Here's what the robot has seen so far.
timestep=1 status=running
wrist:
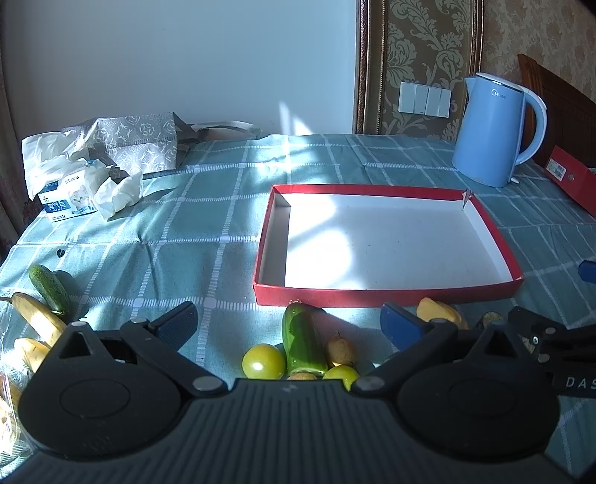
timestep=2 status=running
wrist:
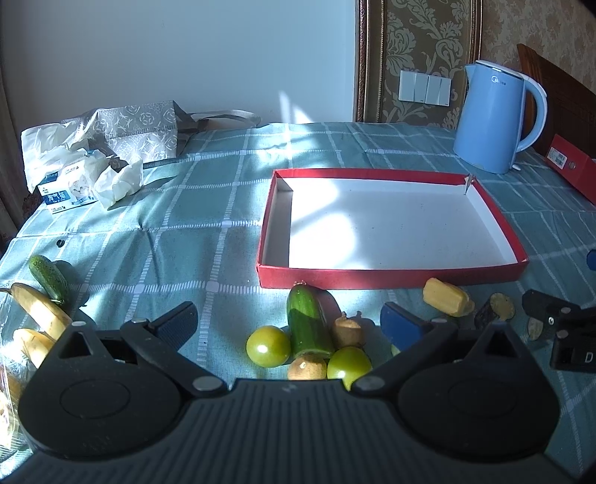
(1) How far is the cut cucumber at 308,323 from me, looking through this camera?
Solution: Seen from the camera, the cut cucumber at 308,323 lies at a depth of 20.8 cm.
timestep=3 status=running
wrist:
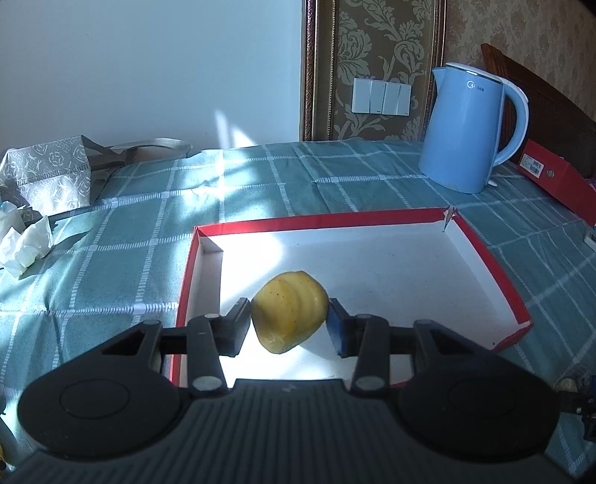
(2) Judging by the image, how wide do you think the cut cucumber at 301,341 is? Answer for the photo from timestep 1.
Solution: The real width of the cut cucumber at 301,341 is roughly 3.2 cm.
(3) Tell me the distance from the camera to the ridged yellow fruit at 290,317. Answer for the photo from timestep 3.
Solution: The camera's distance to the ridged yellow fruit at 290,317 comes out to 13.3 cm.
